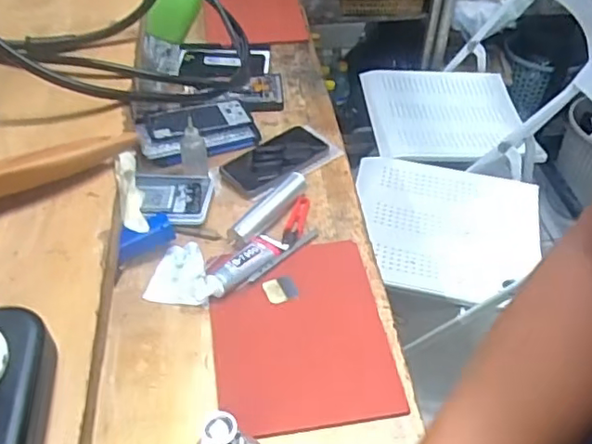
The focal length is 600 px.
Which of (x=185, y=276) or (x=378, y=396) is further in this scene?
(x=185, y=276)

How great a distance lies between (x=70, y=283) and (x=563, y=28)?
1697 millimetres

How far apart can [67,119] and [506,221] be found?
3.483 ft

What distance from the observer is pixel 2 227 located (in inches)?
10.64

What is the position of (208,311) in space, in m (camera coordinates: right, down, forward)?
(-0.104, 0.106, 0.707)

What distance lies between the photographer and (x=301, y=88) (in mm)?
1029

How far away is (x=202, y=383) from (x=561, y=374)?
403 millimetres

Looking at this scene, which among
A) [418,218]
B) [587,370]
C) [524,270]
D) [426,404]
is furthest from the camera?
[426,404]

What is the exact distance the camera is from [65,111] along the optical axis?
32.9cm

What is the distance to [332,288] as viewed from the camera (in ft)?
2.46

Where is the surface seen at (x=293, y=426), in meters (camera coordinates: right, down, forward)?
(-0.002, 0.212, 0.618)

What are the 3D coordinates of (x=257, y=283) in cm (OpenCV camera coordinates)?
(-4.8, 7.6, 73.8)

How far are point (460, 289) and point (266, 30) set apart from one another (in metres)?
0.68

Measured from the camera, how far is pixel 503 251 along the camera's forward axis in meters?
1.16

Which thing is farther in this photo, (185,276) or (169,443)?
(185,276)

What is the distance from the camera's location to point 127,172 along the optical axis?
29.2 centimetres

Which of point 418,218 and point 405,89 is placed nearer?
point 418,218

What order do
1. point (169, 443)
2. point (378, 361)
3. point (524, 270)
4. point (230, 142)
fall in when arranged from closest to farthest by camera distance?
point (169, 443)
point (378, 361)
point (230, 142)
point (524, 270)

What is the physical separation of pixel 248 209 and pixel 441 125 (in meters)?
0.76

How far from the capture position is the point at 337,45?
181.4 cm

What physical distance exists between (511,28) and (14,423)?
167.9 cm

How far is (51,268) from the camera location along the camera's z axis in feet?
0.84

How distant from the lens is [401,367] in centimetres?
67.8
